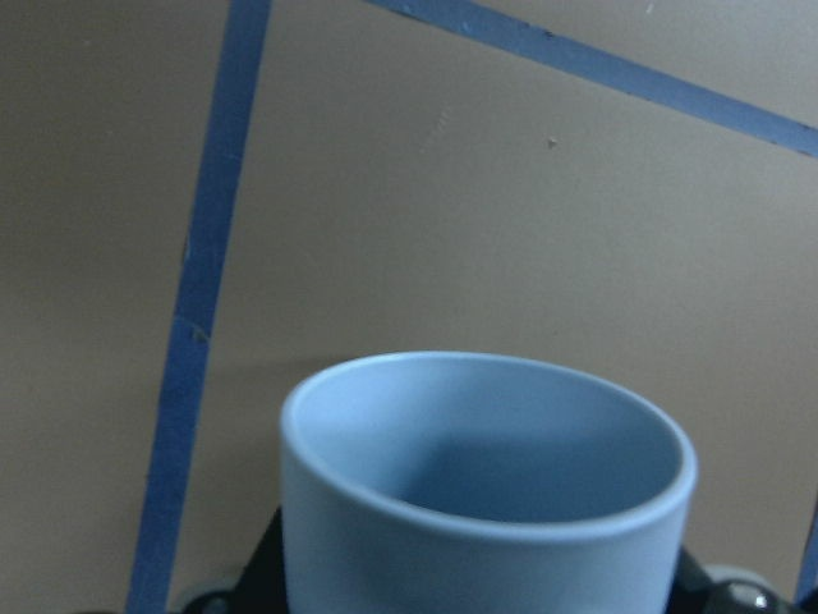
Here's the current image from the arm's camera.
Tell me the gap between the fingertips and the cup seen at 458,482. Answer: Roughly 1.1 cm
